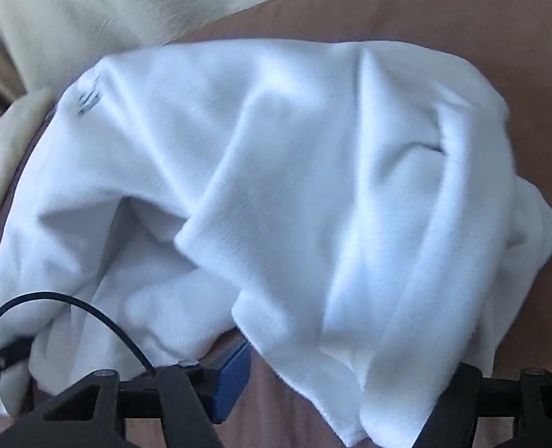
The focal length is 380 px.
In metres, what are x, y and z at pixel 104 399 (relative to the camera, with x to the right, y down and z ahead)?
(-0.040, 0.038, 0.075)

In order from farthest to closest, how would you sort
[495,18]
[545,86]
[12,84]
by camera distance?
[12,84] > [495,18] > [545,86]

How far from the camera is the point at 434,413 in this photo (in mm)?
66

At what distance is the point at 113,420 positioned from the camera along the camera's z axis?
67 millimetres

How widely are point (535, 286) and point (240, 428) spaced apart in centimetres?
14.8

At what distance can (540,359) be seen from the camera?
12.1cm

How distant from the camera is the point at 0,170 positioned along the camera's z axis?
460 millimetres

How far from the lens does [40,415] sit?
65 millimetres

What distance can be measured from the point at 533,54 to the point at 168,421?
0.287m

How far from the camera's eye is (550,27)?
0.211 metres

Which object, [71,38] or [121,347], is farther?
[71,38]

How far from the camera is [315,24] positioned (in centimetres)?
32.3

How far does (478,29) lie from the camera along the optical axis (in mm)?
237

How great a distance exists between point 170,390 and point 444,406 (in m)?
0.061

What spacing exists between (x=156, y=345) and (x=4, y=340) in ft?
0.415

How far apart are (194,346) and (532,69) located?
266 mm

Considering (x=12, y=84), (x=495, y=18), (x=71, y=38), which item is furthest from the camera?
(x=12, y=84)

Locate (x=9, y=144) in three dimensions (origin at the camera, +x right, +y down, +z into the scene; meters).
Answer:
(-0.417, -0.133, 0.488)

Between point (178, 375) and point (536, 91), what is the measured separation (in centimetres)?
24.0

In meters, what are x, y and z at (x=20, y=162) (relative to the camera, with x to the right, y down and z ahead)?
(-0.395, -0.104, 0.497)

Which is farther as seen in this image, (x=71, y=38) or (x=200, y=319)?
(x=71, y=38)

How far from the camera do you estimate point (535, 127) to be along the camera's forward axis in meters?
0.177
